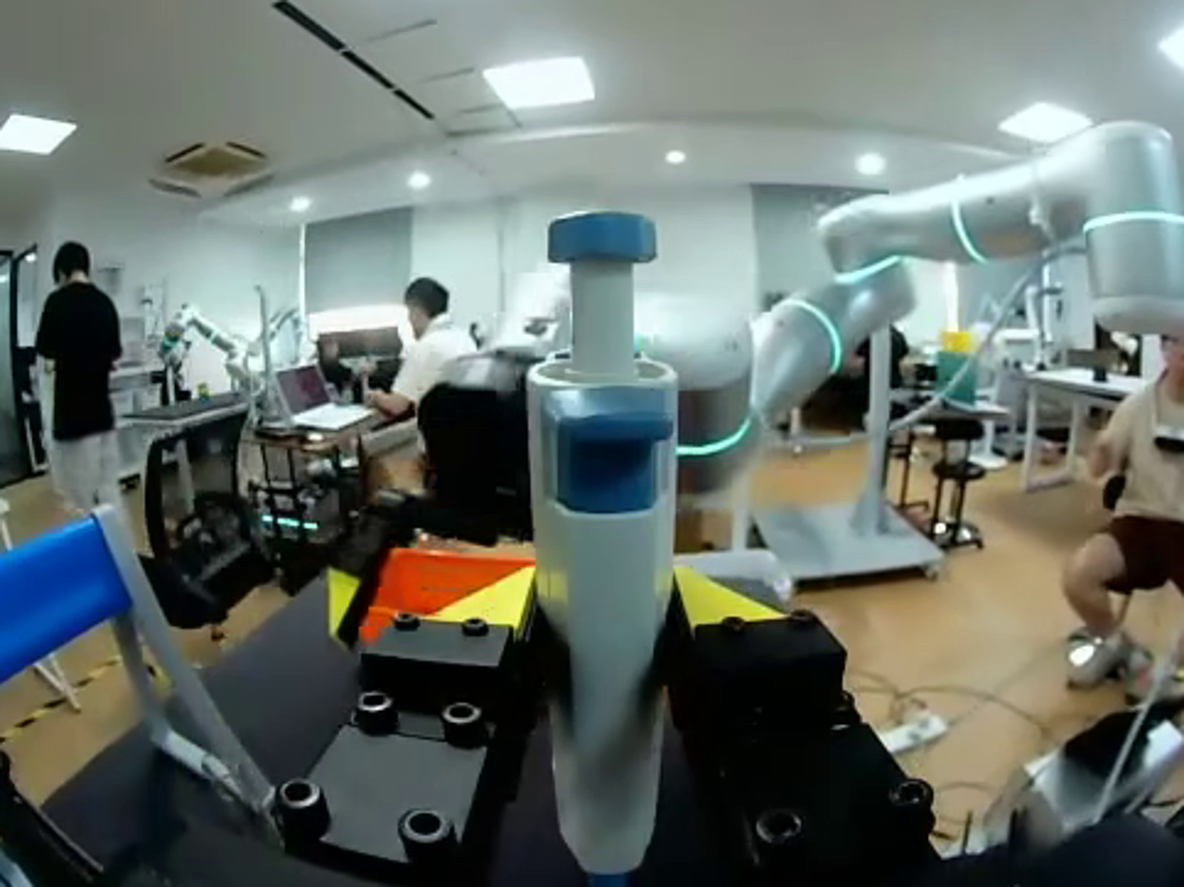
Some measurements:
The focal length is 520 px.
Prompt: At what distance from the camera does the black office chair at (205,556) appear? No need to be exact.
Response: The black office chair at (205,556) sits about 106 cm away.

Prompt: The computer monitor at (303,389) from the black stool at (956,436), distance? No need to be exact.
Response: Approximately 321 cm.

